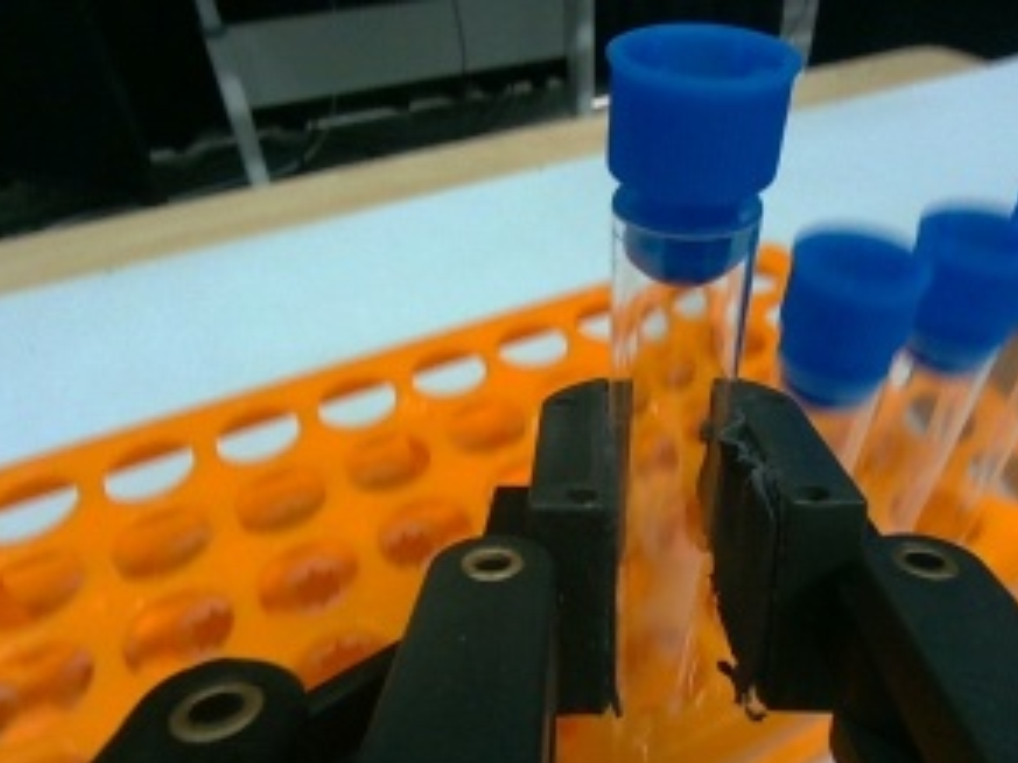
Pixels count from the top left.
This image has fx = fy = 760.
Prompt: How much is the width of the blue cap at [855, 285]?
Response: 1.4 cm

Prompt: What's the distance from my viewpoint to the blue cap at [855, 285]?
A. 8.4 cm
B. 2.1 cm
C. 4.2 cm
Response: A

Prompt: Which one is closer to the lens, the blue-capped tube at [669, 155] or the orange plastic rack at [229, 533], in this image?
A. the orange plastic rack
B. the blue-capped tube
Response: B

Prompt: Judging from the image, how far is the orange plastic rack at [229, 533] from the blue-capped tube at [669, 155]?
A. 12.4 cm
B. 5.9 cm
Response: A

